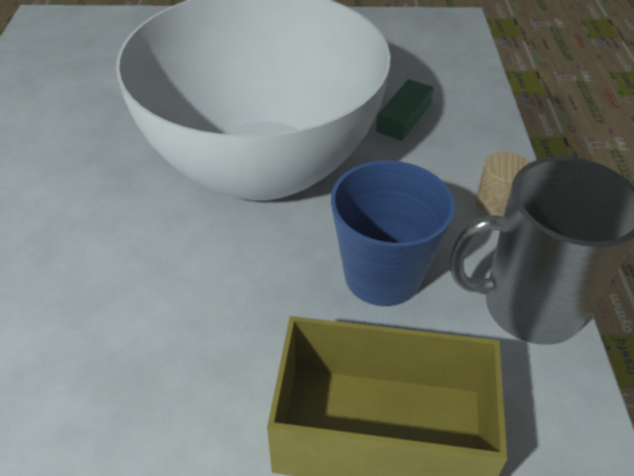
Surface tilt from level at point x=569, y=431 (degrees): 0
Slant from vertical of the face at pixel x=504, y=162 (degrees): 90
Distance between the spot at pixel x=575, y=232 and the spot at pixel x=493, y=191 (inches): 3.4
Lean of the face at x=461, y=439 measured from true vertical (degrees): 90
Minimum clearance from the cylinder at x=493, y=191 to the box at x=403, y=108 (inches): 3.9
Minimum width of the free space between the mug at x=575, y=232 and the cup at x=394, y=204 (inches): 0.4
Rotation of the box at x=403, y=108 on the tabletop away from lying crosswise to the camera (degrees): 60
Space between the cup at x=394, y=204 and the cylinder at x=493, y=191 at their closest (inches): 3.2
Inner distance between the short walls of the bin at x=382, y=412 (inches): 5.0
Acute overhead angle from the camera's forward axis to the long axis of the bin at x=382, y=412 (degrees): 83
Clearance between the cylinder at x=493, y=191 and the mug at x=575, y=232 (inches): 2.2
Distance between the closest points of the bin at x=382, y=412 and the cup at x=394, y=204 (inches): 2.1
